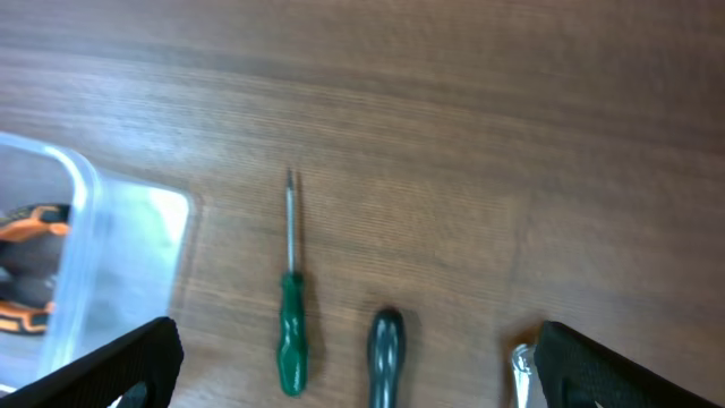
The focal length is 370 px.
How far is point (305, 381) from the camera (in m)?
0.22
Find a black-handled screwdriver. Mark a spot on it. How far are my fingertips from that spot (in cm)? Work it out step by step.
Where the fingertips would meet: pixel (358, 337), depth ≈ 9.5 cm
Black-handled screwdriver: pixel (386, 338), depth ≈ 21.1 cm
Forward = object depth - fingertip depth = 21.1 - 9.5 = 11.6 cm
Right of the fingertips ≈ 1.6 cm
Down from the fingertips ≈ 4.3 cm
Distance = sqrt(forward^2 + right^2 + down^2) = sqrt(11.6^2 + 1.6^2 + 4.3^2) = 12.5 cm
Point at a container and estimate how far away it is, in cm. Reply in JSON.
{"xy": [121, 247], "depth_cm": 24.4}
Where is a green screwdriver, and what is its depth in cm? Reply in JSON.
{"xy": [292, 338], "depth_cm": 21.9}
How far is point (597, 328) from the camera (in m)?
0.22
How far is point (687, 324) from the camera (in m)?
0.21
